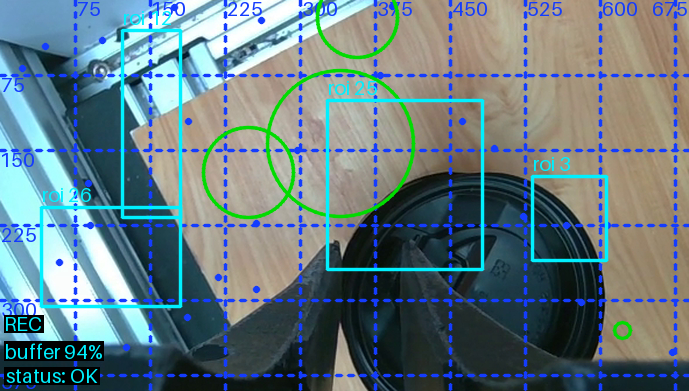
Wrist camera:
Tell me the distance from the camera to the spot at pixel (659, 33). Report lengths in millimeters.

227 millimetres

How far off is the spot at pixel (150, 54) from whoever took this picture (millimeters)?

289 millimetres

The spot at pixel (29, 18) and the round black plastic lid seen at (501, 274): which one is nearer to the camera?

the round black plastic lid seen at (501, 274)

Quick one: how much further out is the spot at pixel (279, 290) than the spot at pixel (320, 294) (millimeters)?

158 millimetres

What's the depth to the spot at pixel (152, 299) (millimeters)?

283 millimetres

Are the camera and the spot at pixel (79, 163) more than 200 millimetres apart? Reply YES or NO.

YES

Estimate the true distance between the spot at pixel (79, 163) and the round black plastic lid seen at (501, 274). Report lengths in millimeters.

231 millimetres

